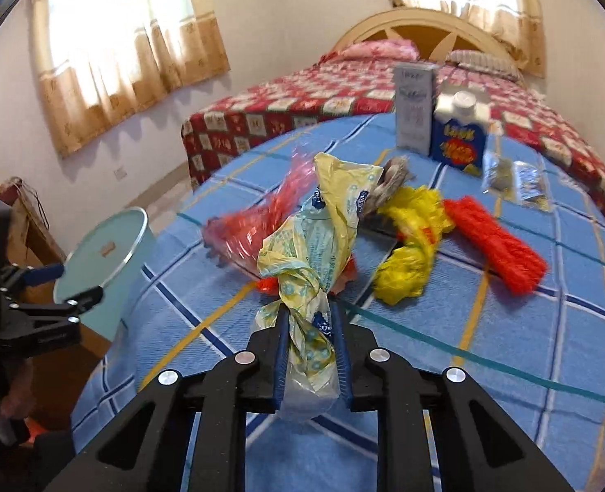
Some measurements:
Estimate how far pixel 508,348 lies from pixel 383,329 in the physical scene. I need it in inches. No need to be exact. That's roughly 4 in.
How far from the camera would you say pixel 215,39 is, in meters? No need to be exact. Somewhere near 1.51 m.
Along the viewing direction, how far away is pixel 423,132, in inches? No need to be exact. Looks like 12 in.
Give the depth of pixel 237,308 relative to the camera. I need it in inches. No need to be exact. It's roughly 7 in from the lens.
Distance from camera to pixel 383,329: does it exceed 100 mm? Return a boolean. True
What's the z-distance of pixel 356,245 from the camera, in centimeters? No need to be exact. It's about 22 cm away.
